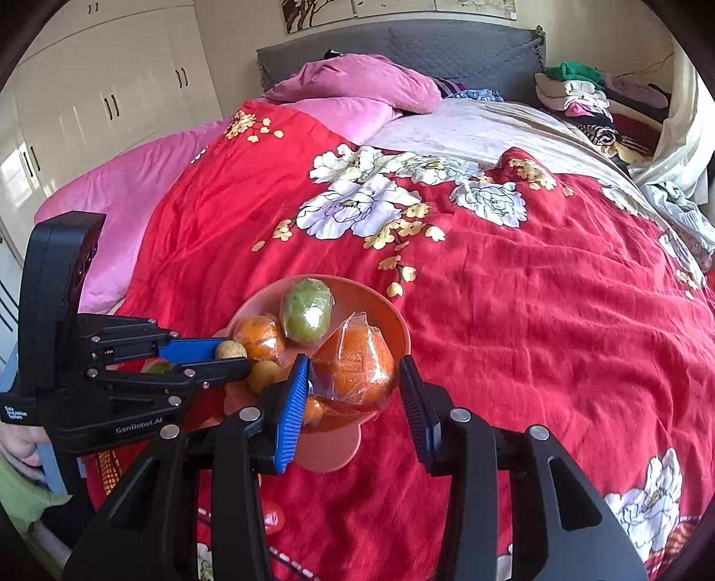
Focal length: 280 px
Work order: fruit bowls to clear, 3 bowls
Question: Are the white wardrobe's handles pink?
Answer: No, they're dark.

Question: Compute the norm of the vector from the wrapped orange at (355, 357) to the point at (203, 221).
Answer: 14.0 in.

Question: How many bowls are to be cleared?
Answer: 3 bowls

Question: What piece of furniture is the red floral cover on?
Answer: Bed

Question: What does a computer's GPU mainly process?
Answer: Graphics

Question: How much farther away does the point at (275, 353) sit than the wrapped orange at (355, 357)?
Answer: 3.7 in.

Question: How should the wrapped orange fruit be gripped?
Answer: Grip it gently around its sides so the fruit isn't bruised and the wrap doesn't tear.

